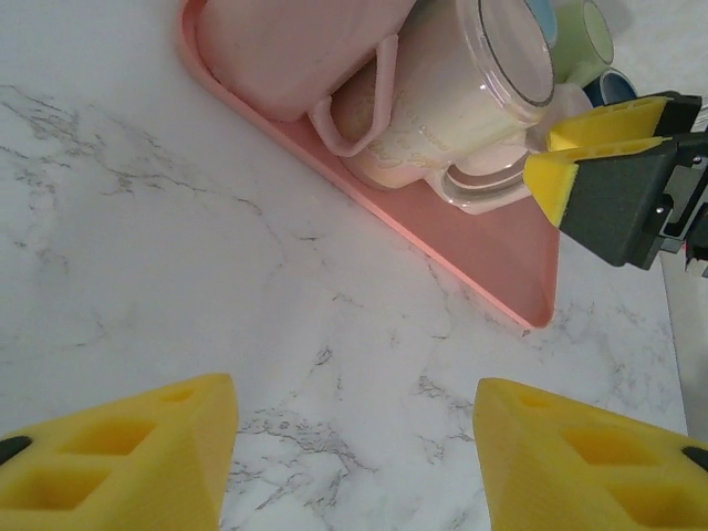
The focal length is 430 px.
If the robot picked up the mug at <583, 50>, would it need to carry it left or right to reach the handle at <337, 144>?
left
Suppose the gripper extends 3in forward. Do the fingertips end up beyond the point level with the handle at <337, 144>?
no
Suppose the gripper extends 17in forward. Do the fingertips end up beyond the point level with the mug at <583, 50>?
yes
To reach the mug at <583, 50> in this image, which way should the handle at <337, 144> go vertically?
up
